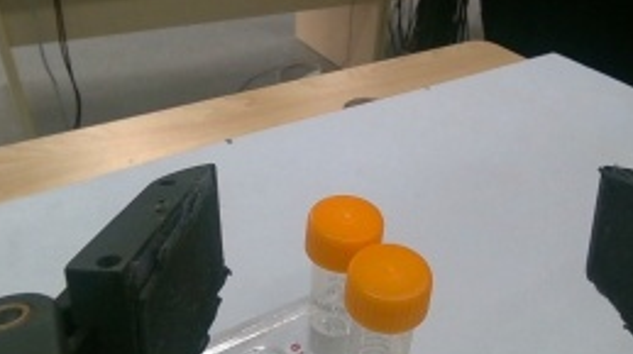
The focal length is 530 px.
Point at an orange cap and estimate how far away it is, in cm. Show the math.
Location: (389, 269)
Endpoints: (388, 245), (388, 333)
Size in pixels = 333 - 245 = 88 px
Physical size ≈ 2.1 cm
Distance from the camera = focal length · physical size / size in pixels = 530 · 2.1 / 88 = 12.6 cm
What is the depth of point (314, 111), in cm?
48.2
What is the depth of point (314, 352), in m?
0.165
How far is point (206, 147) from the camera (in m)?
0.383
